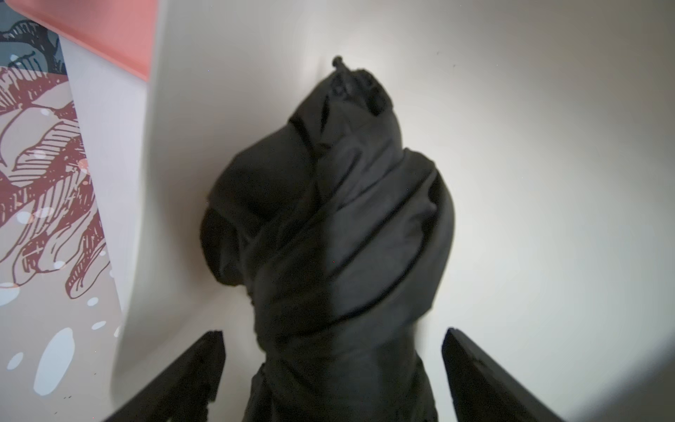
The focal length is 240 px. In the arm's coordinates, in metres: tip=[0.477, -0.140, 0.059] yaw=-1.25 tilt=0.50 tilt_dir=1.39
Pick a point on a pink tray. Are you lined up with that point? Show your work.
Pink tray: pixel (111, 27)
Going straight down, the gripper lands at: (365, 287)
Error right in the image ≈ -0.179 m
Error up in the image ≈ 0.146 m
Image right, in the arm's axes = (cos(yaw), sin(yaw)) = (cos(-1.25), sin(-1.25)) = (0.315, -0.949)
Image up, in the arm's axes = (-sin(yaw), cos(yaw)) = (0.949, 0.315)
Move = error right × image right + error up × image up = -0.179 × (0.315, -0.949) + 0.146 × (0.949, 0.315) = (0.082, 0.216) m
Target = tip + move = (0.477, -0.140) + (0.082, 0.216) = (0.559, 0.076) m
Distance to move = √(0.082² + 0.216²) = 0.231 m
Lined up (within 0.02 m)? 0.231 ≥ 0.02, so no
